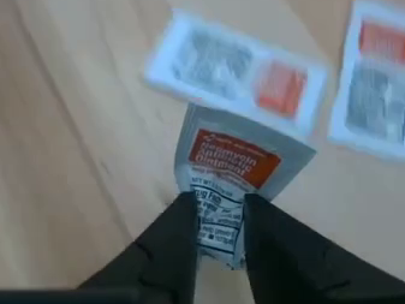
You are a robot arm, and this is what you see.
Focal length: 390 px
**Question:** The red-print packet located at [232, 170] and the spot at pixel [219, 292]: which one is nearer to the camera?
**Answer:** That's the red-print packet located at [232, 170].

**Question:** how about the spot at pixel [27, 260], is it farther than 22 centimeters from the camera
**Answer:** No

